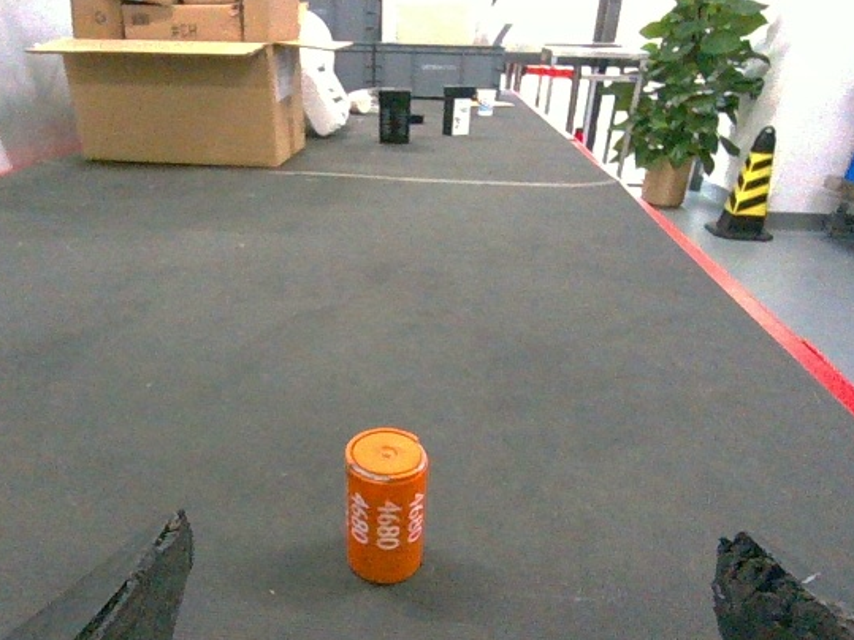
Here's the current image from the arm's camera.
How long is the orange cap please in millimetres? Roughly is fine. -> Approx. 90 mm.
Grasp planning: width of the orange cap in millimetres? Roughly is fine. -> Approx. 43 mm.
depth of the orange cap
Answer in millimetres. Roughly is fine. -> Approx. 335 mm.
